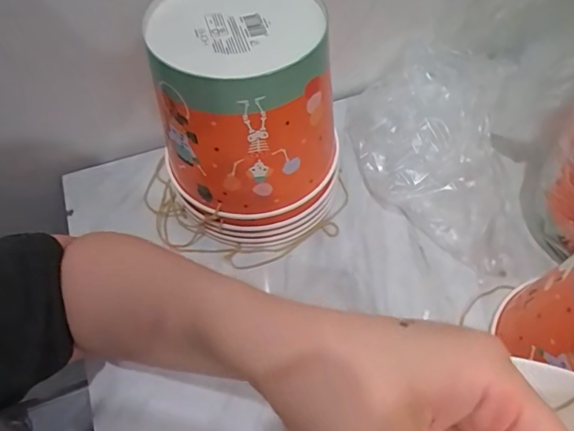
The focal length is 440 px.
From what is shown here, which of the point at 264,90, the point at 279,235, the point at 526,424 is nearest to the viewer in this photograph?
the point at 526,424

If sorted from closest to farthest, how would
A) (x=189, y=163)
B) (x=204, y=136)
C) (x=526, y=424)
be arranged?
(x=526, y=424)
(x=204, y=136)
(x=189, y=163)

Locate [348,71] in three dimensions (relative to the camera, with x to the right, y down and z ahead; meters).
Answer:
(0.071, -0.165, 0.510)

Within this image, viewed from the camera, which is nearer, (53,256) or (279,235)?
(53,256)

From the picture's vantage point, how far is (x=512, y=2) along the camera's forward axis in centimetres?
50.0

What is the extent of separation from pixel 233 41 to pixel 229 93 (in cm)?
5.9

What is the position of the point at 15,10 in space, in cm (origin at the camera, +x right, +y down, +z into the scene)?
(-22.8, -17.2, 38.4)

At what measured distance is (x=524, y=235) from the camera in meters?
0.42

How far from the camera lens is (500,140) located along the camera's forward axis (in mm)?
459

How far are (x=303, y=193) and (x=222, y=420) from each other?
19.2 centimetres

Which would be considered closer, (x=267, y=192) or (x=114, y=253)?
(x=114, y=253)

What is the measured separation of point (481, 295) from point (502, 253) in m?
0.04

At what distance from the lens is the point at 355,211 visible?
1.473ft

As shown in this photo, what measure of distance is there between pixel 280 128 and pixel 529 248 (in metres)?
0.28

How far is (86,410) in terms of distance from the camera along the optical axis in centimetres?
92.2

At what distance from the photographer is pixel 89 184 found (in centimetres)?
48.0

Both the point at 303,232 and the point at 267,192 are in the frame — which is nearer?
the point at 267,192

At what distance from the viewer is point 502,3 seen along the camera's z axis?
1.640 ft

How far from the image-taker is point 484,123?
44.7 cm

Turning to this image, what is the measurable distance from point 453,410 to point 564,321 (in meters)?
0.18

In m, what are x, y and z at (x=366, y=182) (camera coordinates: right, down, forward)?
(0.082, -0.035, 0.458)

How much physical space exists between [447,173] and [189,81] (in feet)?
0.87

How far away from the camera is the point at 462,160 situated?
42.9cm
